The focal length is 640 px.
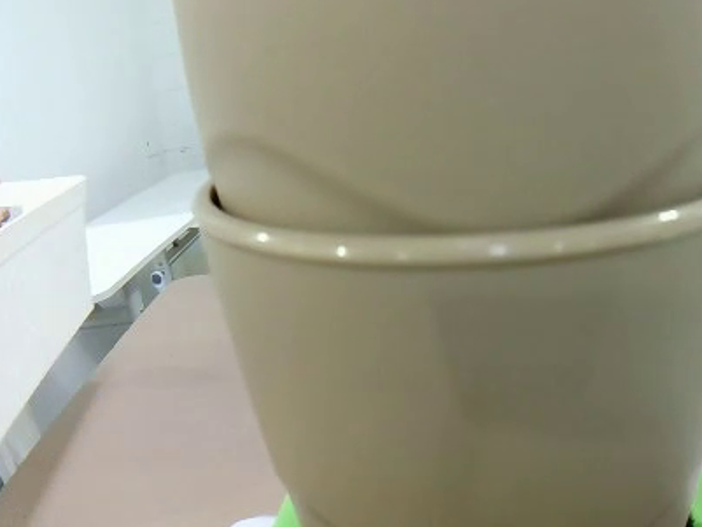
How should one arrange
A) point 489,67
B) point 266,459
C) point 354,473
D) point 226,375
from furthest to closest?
point 226,375 > point 266,459 > point 354,473 > point 489,67

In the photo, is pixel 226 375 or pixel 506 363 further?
pixel 226 375

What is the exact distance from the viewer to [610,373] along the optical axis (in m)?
0.063

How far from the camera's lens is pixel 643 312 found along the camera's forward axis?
0.198 ft

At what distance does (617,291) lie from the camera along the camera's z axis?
59mm

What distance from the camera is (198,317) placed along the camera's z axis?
82.0cm

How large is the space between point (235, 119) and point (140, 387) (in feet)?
2.093

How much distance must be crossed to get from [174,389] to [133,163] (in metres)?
2.597

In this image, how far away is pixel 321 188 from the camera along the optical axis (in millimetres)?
63

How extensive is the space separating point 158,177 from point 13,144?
134.5cm

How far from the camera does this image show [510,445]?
0.222ft

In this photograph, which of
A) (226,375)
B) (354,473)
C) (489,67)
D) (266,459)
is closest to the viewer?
(489,67)

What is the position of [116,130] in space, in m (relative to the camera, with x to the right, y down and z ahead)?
(-1.107, -0.612, 2.797)

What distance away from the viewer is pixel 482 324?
0.061m

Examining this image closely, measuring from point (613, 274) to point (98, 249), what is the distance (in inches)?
59.07

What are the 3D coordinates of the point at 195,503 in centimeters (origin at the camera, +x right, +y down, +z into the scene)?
(-12.2, 18.1, 45.2)

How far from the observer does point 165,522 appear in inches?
16.98

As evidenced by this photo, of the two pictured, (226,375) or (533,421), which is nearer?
(533,421)

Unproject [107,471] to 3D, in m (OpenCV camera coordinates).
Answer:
(-0.214, 0.177, 0.503)

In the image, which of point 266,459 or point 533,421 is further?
point 266,459

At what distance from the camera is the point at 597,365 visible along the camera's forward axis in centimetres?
6.2
